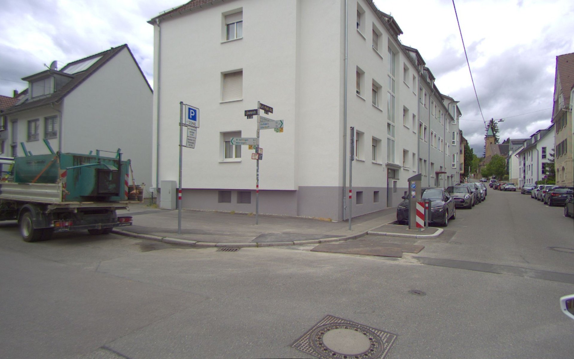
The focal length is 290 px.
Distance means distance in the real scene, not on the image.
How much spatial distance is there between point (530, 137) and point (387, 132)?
62.1 m

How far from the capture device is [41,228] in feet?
24.5

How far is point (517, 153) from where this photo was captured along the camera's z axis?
68.4 meters

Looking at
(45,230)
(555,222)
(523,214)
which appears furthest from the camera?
(523,214)

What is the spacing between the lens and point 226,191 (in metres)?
14.4

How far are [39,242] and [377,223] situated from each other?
1001cm

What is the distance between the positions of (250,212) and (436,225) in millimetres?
7538

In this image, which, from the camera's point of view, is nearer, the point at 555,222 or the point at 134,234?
the point at 134,234

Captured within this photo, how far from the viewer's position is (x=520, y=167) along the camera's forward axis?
66.3 m

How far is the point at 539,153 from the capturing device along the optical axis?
6675 cm

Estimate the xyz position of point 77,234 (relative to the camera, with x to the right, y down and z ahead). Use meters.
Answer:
(-6.23, 1.48, 8.65)

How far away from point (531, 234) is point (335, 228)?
227 inches

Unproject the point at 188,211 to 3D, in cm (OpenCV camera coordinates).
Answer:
(-456, 131, 1330)

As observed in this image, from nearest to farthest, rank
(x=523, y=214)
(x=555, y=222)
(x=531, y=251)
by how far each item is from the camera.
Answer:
(x=531, y=251) < (x=555, y=222) < (x=523, y=214)

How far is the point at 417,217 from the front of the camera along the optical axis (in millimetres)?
8968

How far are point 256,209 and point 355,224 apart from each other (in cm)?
493

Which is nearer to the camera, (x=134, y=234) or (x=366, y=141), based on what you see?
(x=134, y=234)

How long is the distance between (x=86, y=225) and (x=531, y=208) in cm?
2044

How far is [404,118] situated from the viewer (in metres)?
20.6

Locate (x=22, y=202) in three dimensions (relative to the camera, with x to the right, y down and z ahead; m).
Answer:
(-7.79, 0.60, 8.60)

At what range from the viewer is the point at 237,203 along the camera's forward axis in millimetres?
13885

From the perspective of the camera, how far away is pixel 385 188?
57.5 ft

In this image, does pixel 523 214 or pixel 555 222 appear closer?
pixel 555 222
